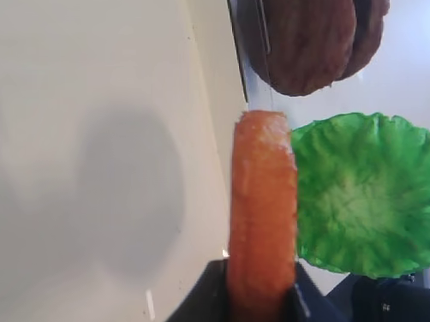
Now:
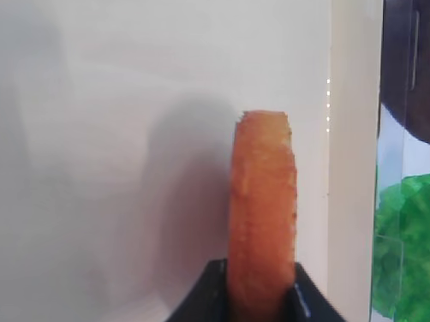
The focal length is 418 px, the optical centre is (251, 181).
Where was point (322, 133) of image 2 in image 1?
[200, 99]
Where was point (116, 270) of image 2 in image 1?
[12, 222]
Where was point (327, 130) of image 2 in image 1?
[204, 97]
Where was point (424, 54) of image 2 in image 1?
[270, 21]
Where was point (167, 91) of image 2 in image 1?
[34, 71]
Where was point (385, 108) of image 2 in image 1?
[254, 73]
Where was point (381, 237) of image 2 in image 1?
hidden
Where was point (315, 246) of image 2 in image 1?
[214, 198]
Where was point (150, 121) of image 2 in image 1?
[22, 97]
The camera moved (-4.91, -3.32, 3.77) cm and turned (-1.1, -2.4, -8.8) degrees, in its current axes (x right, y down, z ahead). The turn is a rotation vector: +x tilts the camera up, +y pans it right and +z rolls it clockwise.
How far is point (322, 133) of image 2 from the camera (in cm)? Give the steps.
In image 1: (200, 99)
Lens distortion: small
Corrected for the turn = (200, 99) rotated by (1.1, 2.4, 8.8) degrees = (231, 85)
Parallax in x = 231 - 322 = -91 px
Pixels from centre = 231 - 251 = -20 px
Depth = (focal length · move right - pixels from centre · move ahead) / parallax = (418 · (-4.91) - (-20) · 3.77) / (-91) = (-2052.38 - (-75.4)) / (-91) = -1976.98 / (-91) = 21.7 cm
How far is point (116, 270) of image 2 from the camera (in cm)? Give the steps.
In image 1: (12, 222)
Lens distortion: small
Corrected for the turn = (12, 222) rotated by (1.1, 2.4, 8.8) degrees = (32, 178)
Parallax in y = 178 - 270 = -92 px
Pixels from centre = 178 - 181 = -3 px
Depth = (focal length · move down - pixels from centre · move ahead) / parallax = (418 · (-3.32) - (-3) · 3.77) / (-92) = (-1387.76 - (-11.31)) / (-92) = -1376.45 / (-92) = 15.0 cm
